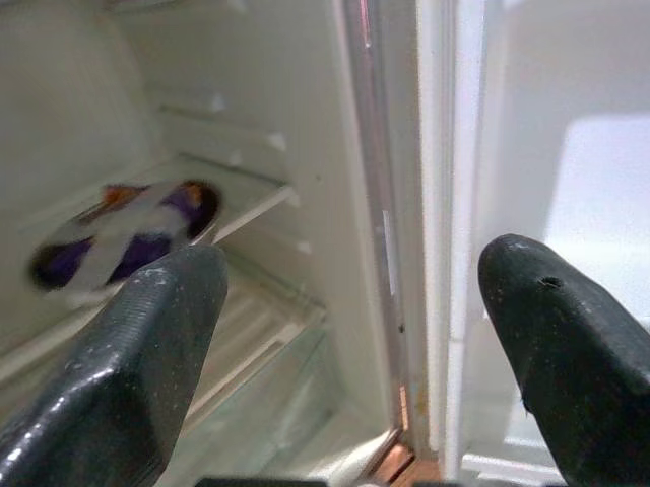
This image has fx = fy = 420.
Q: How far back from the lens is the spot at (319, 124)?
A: 34.3 cm
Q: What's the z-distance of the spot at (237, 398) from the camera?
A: 47.0 cm
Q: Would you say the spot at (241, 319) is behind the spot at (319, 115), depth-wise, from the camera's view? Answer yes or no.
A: yes
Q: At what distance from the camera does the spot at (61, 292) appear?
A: 31.4 cm
